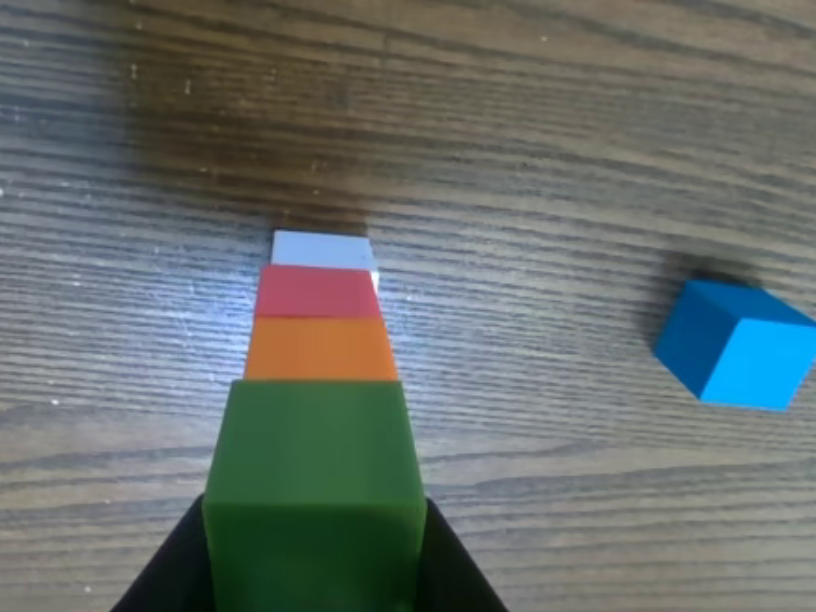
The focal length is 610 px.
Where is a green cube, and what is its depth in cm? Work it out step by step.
Location: (316, 500)
Edge pixels: (204, 511), (424, 511)
Apparent size = 424 - 204 = 220 px
Real size ≈ 2.8 cm
Distance = focal length * real size / apparent size = 610 * 2.8 / 220 = 7.8 cm
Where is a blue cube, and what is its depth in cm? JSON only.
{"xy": [740, 346], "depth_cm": 15.8}
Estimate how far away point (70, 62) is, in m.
0.145
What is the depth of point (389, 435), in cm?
8.7
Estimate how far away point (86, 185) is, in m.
0.159
